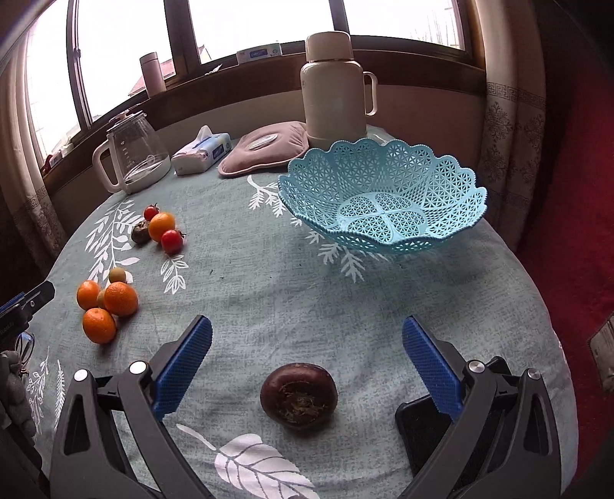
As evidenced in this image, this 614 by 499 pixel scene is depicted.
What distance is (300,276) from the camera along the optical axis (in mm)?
211

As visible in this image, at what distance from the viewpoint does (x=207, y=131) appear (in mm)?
487

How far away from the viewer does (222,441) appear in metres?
0.109

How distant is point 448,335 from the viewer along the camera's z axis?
140 millimetres

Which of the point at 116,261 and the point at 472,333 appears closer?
the point at 472,333

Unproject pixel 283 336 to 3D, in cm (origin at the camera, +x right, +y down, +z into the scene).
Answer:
(-1.5, 6.3, 16.8)

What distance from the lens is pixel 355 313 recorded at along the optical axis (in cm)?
17.5

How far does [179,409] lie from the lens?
0.124 meters

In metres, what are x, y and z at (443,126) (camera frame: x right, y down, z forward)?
(0.487, -0.438, 0.634)

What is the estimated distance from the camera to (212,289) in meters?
0.211

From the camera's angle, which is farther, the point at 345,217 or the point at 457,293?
the point at 345,217

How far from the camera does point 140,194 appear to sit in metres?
0.441

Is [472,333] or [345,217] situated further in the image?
[345,217]

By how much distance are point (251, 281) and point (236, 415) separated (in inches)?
4.76

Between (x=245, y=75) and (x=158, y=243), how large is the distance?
1.767 feet

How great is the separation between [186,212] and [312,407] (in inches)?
12.83

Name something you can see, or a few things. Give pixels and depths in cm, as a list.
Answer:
- dark purple-brown fruit (299, 396): 10.9 cm
- full basket (384, 200): 27.5 cm

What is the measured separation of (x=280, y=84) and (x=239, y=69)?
0.424 feet
